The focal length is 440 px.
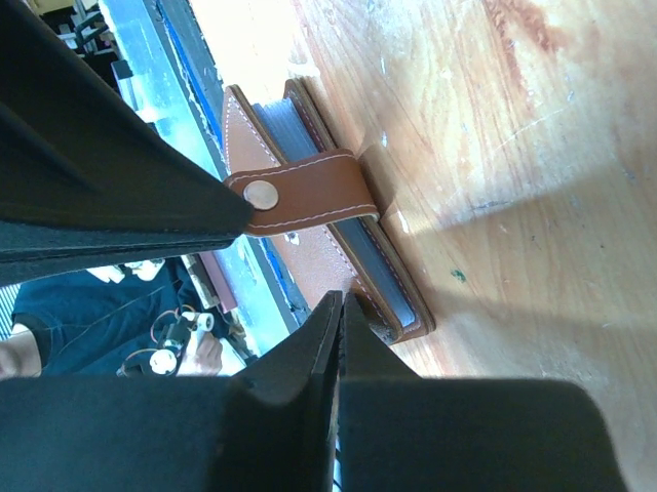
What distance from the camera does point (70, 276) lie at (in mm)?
1115

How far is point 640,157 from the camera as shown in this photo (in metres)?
0.063

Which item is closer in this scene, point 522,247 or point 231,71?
point 522,247

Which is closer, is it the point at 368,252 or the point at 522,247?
the point at 522,247

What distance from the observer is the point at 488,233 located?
0.101 metres

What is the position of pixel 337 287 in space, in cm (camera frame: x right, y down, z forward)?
(0.3, 1.5, 15.6)

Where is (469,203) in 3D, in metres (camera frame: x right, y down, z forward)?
(0.034, -0.010, 0.103)

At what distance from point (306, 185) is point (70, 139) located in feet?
0.196

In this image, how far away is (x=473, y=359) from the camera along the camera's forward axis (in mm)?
130

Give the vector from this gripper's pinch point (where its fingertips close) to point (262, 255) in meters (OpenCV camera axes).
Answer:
(-0.056, -0.011, 0.204)

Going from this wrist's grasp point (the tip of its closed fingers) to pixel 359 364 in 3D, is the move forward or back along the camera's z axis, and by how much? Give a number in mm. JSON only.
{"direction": "back", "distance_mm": 65}

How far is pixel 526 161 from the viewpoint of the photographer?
0.272 ft

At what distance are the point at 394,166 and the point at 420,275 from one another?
36mm

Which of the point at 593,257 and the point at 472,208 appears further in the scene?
the point at 472,208

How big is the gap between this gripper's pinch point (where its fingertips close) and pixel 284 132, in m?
0.063

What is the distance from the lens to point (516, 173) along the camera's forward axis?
8.6 cm

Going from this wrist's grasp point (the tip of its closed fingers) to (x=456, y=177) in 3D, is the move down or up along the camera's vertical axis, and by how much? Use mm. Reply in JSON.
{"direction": "up", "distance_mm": 35}

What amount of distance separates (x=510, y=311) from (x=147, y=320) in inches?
46.59

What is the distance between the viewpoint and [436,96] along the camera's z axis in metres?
0.099

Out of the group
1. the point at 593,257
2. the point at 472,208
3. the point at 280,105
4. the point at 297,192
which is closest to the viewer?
the point at 593,257

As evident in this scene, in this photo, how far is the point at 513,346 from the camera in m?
0.110

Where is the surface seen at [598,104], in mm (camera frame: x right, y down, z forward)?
(42, -22, 65)

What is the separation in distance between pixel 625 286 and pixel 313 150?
110 mm

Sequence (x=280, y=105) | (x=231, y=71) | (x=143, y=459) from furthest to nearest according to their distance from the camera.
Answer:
(x=231, y=71)
(x=280, y=105)
(x=143, y=459)

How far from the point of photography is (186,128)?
439 mm

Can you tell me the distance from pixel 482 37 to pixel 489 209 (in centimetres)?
3.6

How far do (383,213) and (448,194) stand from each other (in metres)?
0.038
